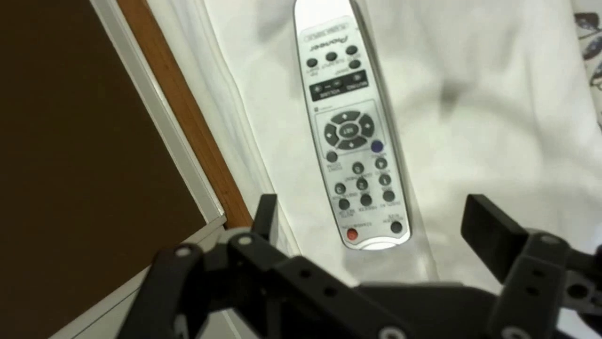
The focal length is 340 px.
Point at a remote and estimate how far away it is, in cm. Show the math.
Pixel: (354, 142)
Edge pixels: (311, 130), (386, 113)
Apparent span = sqrt((386 - 311)^2 + (130 - 113)^2) = 77 px
Physical span ≈ 4.6 cm
Distance = focal length * physical span / apparent span = 340 * 4.6 / 77 = 20.3 cm
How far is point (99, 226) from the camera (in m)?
1.006
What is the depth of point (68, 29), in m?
1.046
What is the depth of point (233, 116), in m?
0.269
